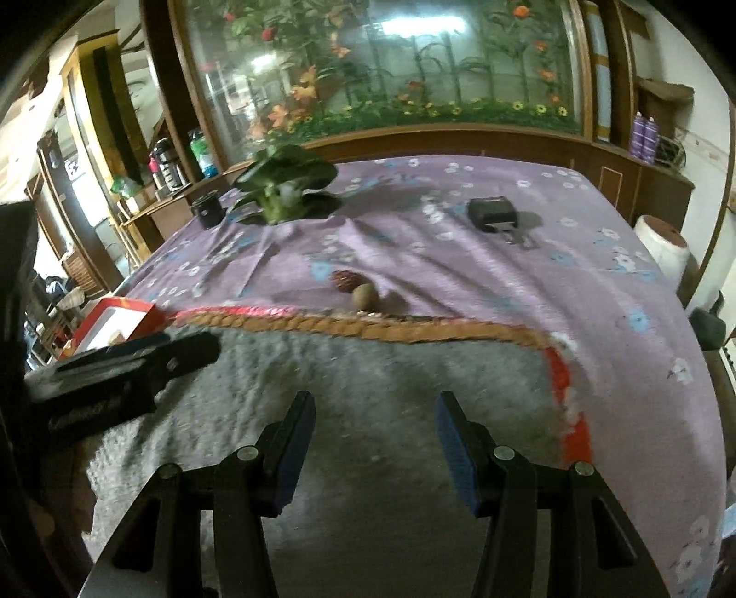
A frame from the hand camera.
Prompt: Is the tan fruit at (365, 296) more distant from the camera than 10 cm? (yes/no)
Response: yes

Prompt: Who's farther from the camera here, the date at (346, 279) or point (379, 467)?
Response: the date at (346, 279)

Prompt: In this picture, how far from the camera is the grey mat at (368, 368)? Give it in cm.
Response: 18.1 cm

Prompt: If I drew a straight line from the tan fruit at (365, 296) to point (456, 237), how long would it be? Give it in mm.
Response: 132 mm

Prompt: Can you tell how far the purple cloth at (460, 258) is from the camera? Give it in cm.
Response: 25.3 cm

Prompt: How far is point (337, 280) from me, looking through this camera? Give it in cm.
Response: 24.1 cm

